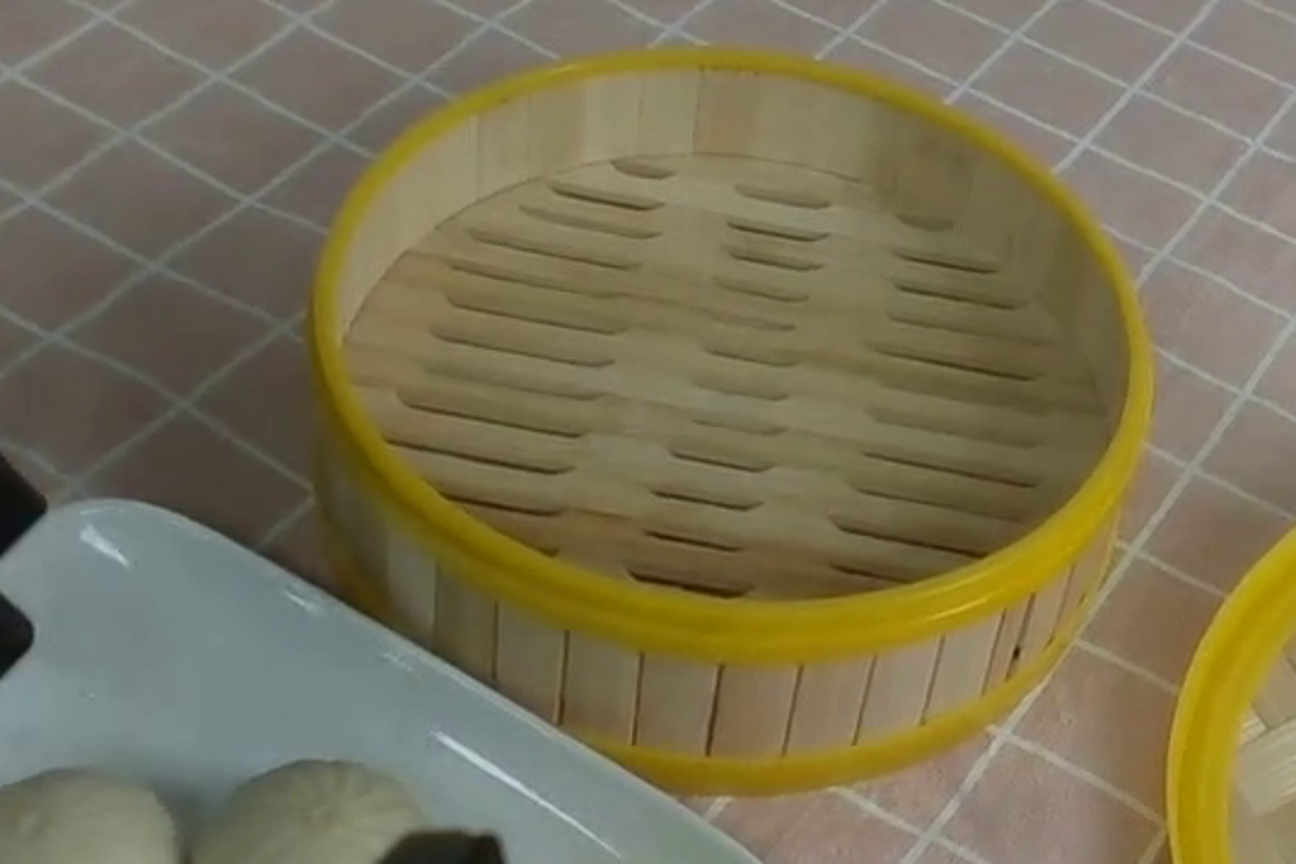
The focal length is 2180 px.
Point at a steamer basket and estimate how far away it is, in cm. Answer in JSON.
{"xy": [732, 363], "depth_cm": 62.3}
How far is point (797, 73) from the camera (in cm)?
66.0
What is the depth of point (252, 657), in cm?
54.9
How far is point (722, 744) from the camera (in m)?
0.537
